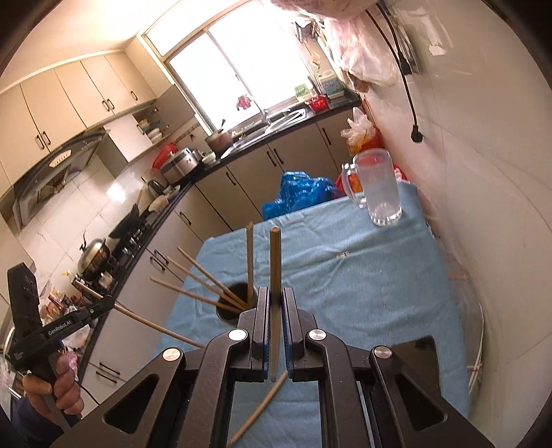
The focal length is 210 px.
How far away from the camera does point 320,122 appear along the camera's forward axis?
1180 millimetres

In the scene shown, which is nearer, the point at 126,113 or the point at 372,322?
the point at 372,322

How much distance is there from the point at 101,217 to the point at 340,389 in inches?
73.79

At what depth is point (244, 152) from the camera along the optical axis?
4.637ft

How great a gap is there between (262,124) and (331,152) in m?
0.77

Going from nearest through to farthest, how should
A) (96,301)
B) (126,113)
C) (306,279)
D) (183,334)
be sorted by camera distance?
(96,301) < (306,279) < (183,334) < (126,113)

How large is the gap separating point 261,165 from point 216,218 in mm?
653

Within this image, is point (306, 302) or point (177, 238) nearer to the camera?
point (306, 302)

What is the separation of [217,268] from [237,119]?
1740mm

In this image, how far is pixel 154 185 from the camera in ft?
5.63

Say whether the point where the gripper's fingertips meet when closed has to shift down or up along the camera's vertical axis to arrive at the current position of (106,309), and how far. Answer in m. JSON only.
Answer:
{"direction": "down", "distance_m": 0.054}

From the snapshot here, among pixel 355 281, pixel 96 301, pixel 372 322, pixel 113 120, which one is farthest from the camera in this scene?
pixel 113 120

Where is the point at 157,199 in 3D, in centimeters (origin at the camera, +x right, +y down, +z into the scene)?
(-97.4, -33.3, 159.7)

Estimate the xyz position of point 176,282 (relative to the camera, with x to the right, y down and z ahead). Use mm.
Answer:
(-629, 294, 1277)

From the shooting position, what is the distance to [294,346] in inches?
2.86

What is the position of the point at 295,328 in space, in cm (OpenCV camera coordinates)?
(1.0, 3.8, 8.2)

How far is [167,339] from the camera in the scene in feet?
1.61

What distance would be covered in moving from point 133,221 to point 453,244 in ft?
5.57

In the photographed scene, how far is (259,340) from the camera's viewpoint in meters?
0.08

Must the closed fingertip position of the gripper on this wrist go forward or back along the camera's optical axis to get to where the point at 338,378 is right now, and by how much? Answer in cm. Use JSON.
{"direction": "back", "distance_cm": 7.8}

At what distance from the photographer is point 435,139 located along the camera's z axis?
0.36 metres

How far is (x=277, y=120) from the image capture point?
157.1 cm

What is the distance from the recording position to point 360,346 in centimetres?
27.9

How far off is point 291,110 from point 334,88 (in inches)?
16.16

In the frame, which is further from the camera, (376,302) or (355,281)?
(355,281)

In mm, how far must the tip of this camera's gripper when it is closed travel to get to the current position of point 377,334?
248

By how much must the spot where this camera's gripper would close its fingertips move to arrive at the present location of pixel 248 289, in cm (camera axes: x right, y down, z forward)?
(-3.9, 4.6, 19.9)
